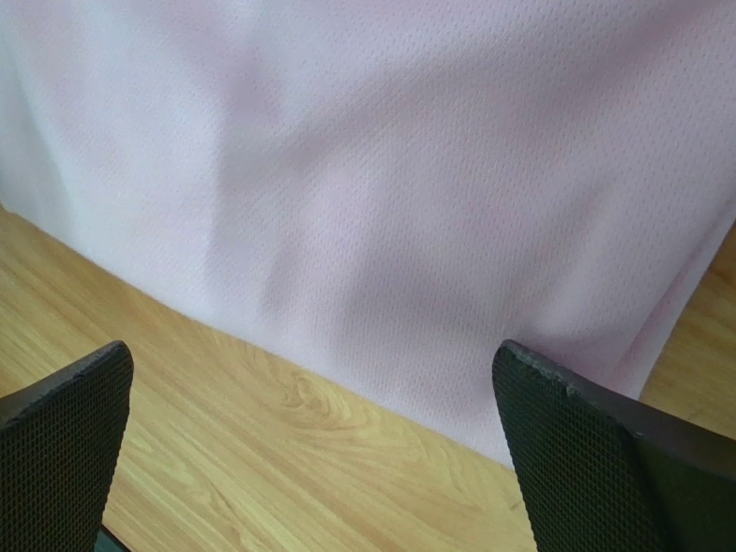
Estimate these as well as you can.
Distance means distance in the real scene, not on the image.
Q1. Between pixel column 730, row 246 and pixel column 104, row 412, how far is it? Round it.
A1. 5 in

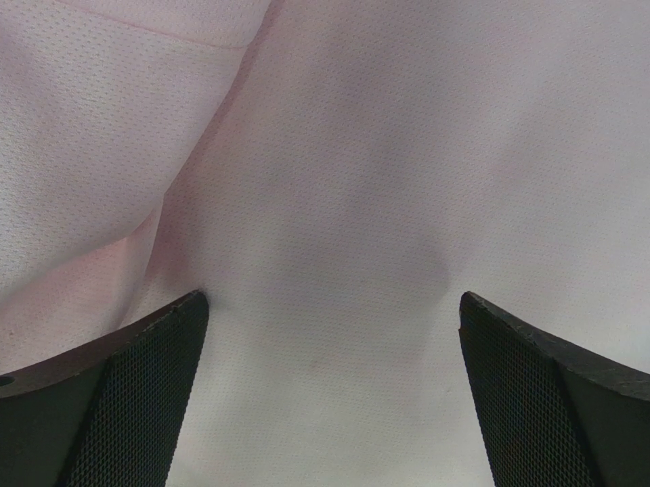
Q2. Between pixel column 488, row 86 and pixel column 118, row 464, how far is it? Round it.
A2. 6 in

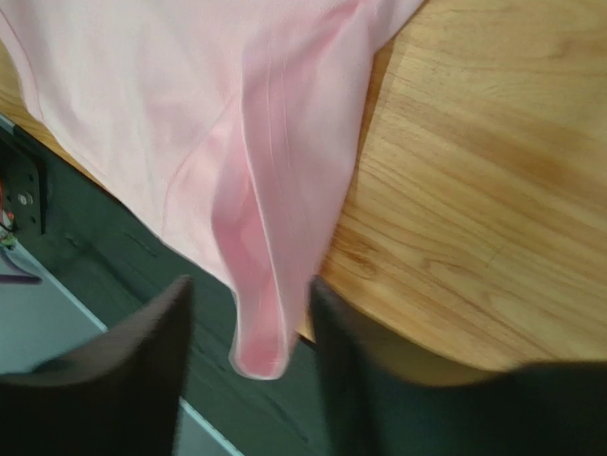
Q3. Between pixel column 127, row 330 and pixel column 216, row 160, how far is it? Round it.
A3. 5 in

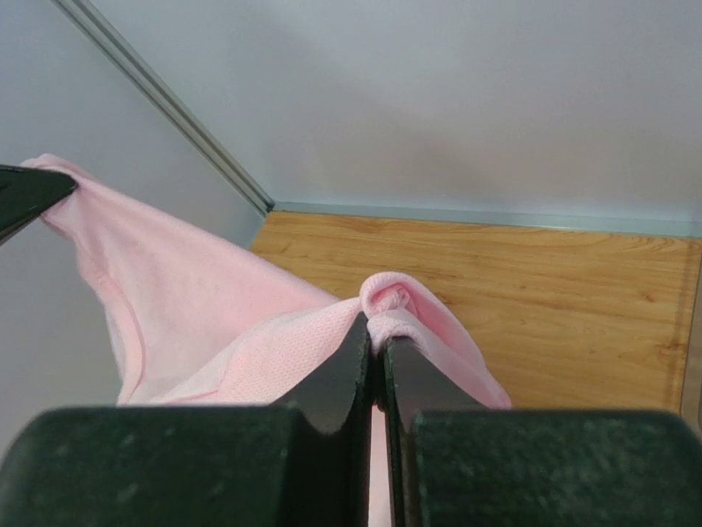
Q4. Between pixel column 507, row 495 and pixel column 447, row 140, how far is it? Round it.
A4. 25 in

